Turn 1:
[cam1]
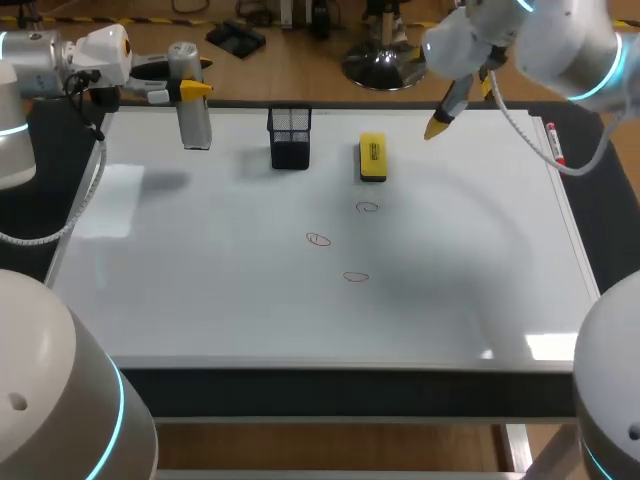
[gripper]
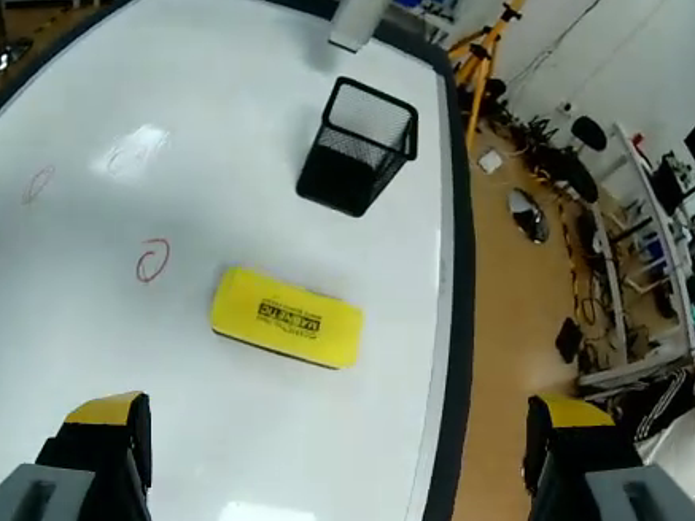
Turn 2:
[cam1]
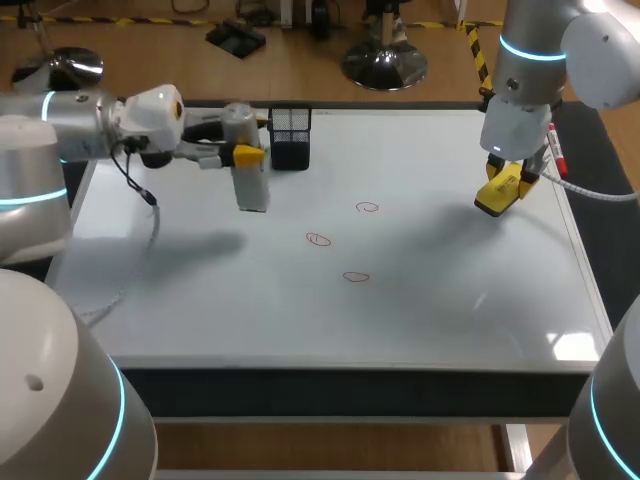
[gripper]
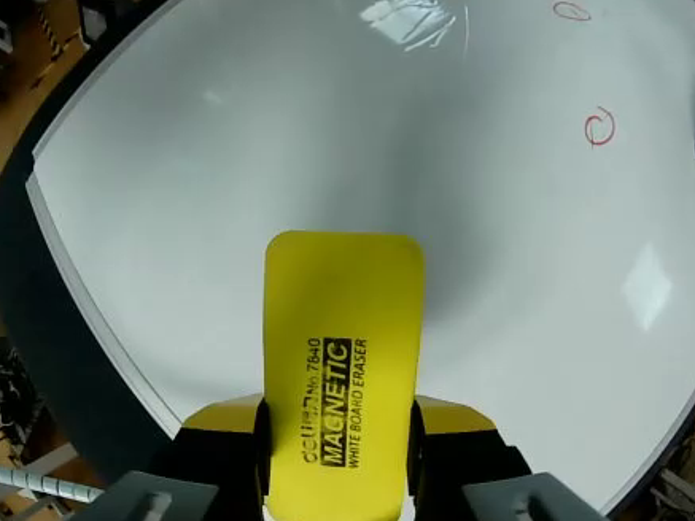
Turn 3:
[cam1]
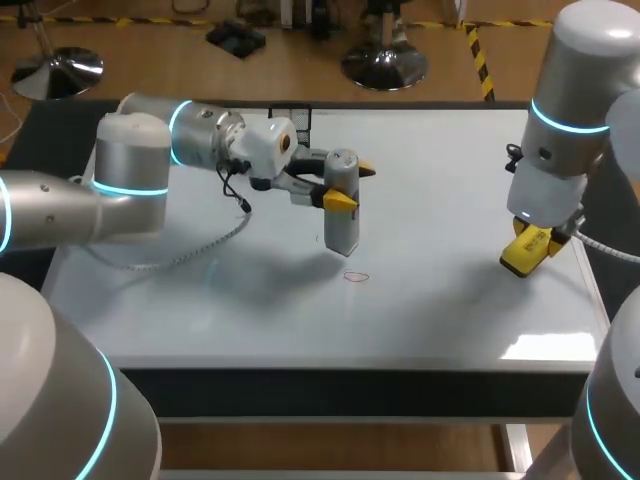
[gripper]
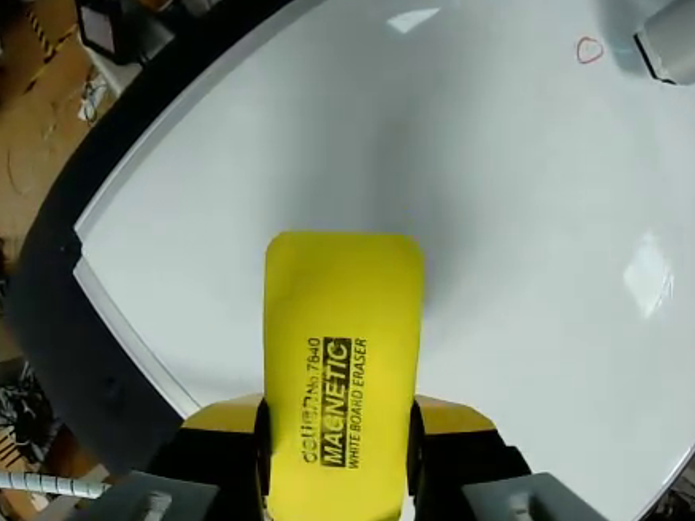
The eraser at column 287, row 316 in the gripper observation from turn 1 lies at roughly 9.2 in from the camera.
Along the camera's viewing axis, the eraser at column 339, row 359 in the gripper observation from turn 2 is 3.6 in out.
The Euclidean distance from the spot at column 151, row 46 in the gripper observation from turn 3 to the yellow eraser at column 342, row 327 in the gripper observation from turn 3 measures 35.4 in.
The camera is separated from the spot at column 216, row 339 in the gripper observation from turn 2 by 7.1 in.
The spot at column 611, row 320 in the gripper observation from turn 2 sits 6.7 in from the camera.
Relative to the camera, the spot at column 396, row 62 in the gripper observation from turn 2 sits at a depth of 7.1 in.
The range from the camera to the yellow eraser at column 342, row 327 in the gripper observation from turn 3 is 3.6 in.
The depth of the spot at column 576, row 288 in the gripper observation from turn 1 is 69.5 in.
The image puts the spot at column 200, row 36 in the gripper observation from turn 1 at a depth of 14.6 in.
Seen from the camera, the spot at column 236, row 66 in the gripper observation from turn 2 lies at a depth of 7.3 in.
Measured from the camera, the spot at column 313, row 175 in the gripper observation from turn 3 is 6.9 in away.
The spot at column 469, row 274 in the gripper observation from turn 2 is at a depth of 6.9 in.
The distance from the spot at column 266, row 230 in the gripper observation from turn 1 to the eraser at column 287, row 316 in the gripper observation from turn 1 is 3.5 in.
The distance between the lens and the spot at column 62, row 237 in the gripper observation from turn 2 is 7.4 in.
